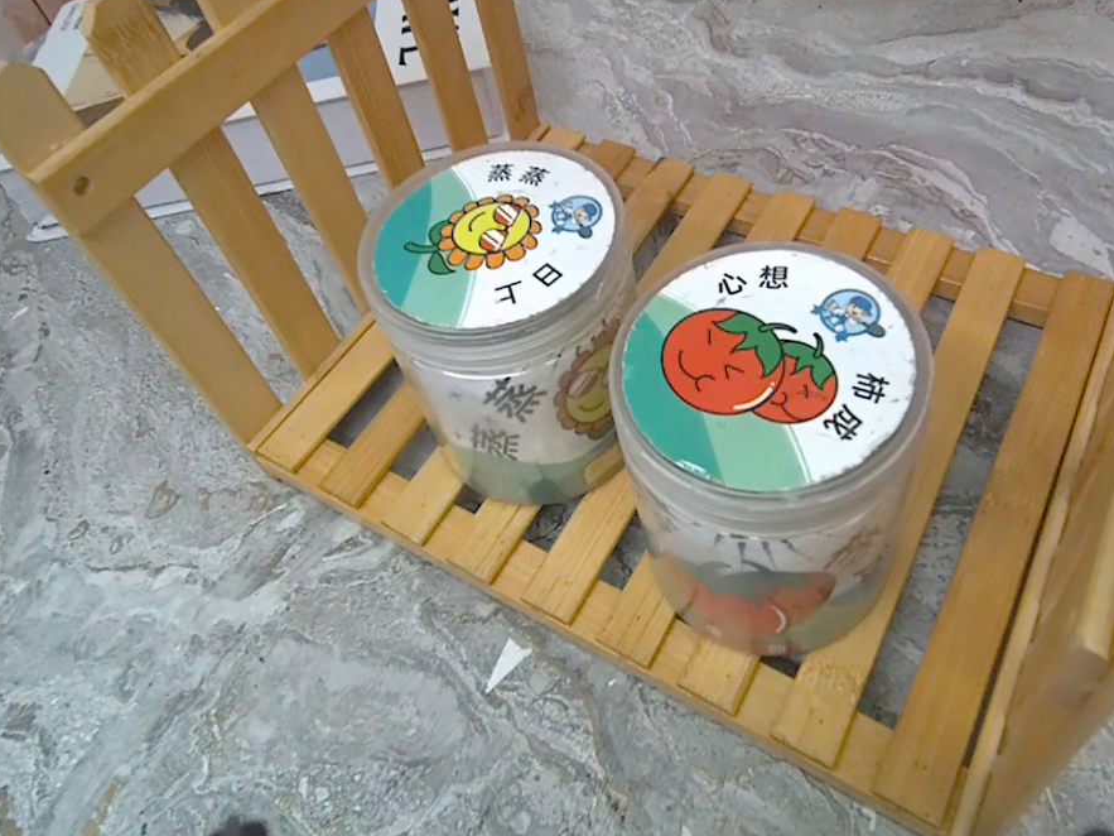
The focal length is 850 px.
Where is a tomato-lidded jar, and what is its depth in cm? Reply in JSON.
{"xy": [768, 356], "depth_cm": 22.2}
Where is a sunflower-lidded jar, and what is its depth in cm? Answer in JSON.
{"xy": [500, 278], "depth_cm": 24.8}
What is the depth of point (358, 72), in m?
0.316
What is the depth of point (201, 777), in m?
0.285
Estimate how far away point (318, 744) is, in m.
0.287
